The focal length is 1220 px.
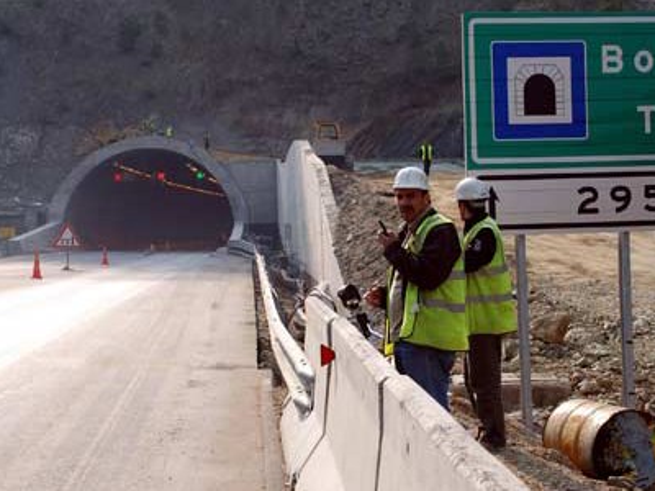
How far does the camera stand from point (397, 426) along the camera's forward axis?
4.87 m

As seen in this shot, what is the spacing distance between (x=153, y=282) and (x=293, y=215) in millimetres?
9096

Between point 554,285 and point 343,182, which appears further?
point 343,182

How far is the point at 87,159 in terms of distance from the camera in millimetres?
62046

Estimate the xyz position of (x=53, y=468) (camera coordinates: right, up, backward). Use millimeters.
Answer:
(-1952, -1593, -8772)

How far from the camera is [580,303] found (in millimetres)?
17856

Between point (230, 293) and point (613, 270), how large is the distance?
1003 centimetres

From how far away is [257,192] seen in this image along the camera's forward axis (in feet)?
203

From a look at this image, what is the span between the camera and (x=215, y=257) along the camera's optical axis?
2013 inches

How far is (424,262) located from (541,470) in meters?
1.91

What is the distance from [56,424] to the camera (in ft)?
35.0

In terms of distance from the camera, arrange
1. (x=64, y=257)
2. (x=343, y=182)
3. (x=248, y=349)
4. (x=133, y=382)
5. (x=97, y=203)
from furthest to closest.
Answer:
(x=97, y=203)
(x=64, y=257)
(x=343, y=182)
(x=248, y=349)
(x=133, y=382)

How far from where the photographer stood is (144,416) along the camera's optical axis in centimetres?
1124

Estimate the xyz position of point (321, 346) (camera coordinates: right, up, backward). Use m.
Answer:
(-0.04, -0.66, -8.04)

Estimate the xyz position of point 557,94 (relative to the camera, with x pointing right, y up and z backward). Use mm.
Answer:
(2135, 1407, -11231)

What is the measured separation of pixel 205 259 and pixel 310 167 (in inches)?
706

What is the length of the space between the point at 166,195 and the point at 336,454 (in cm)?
7371

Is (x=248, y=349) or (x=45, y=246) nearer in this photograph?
(x=248, y=349)

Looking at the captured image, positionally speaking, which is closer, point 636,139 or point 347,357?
point 347,357

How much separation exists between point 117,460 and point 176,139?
5340 cm

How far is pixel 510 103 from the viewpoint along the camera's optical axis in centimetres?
1098

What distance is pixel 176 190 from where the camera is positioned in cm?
7962

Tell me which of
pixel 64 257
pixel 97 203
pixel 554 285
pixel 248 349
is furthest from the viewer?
pixel 97 203
